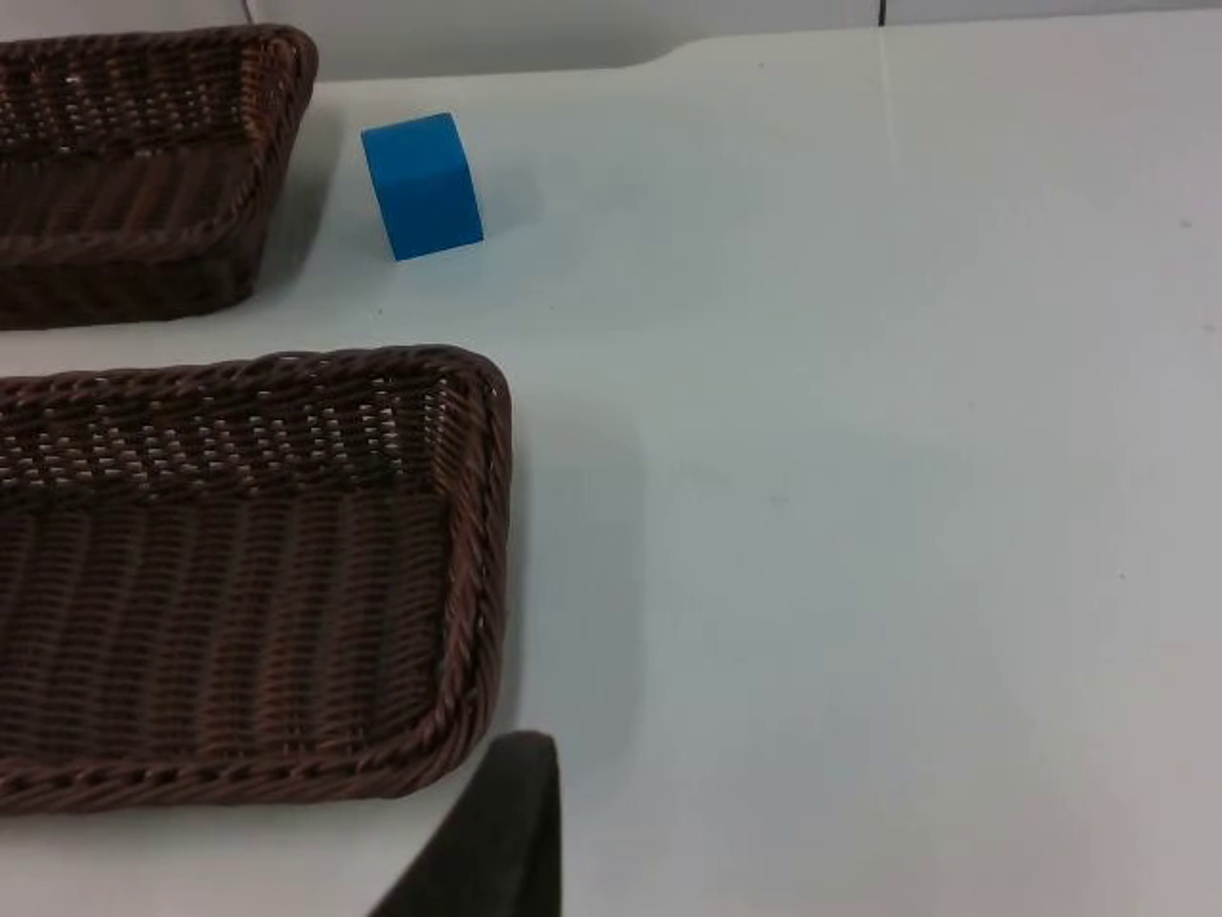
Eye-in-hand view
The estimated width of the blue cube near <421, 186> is 1.9 inches.
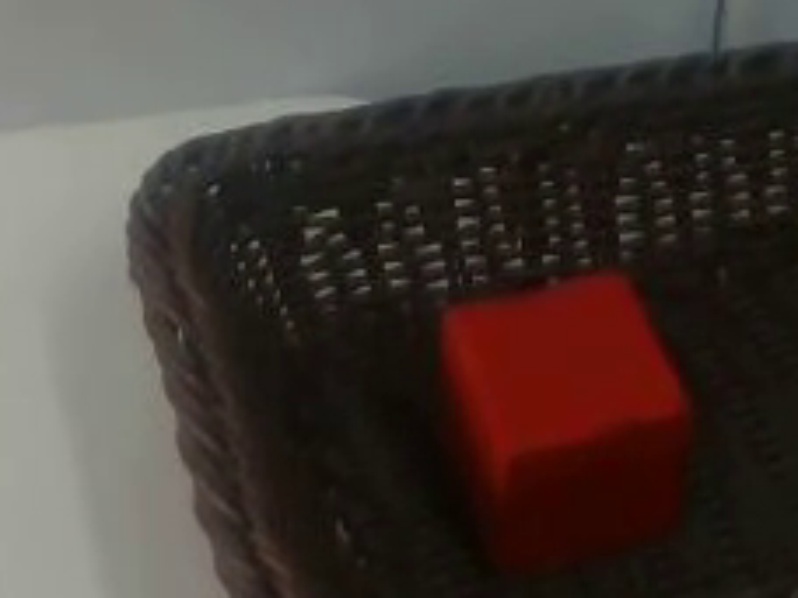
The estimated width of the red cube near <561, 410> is 2.2 inches.
